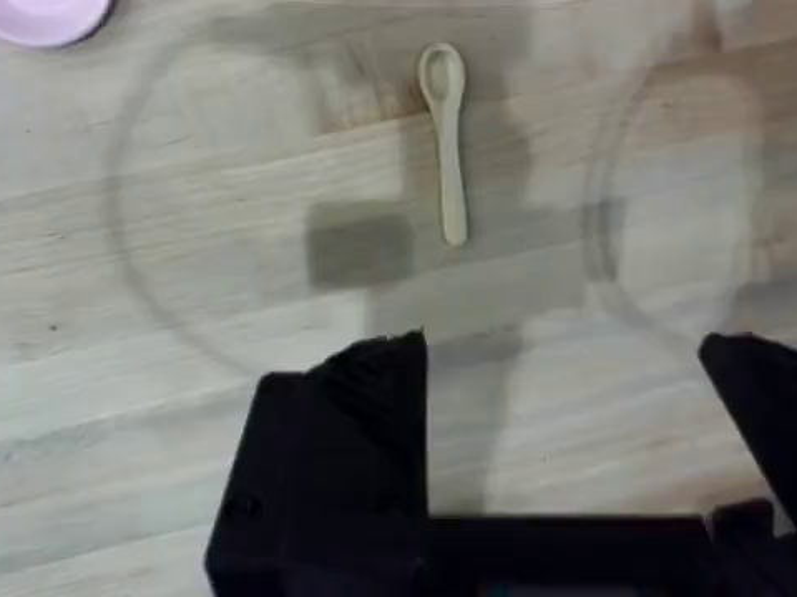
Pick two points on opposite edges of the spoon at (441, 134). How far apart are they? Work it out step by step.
Actual size ≈ 10.7 cm
Edges: (441, 43), (443, 237)
Apparent size = √((443 − 441)² + (237 − 43)²) = 194 px
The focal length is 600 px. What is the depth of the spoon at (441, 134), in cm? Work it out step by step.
Depth = focal length × actual size / apparent size = 600 × 10.7 / 194 = 33.1 cm
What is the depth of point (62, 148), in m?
0.323
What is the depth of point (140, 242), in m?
0.342
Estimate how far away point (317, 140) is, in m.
0.337
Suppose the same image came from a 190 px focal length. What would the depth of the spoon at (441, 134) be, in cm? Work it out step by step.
Depth = focal length × actual size / apparent size = 190 × 10.7 / 194 = 10.5 cm
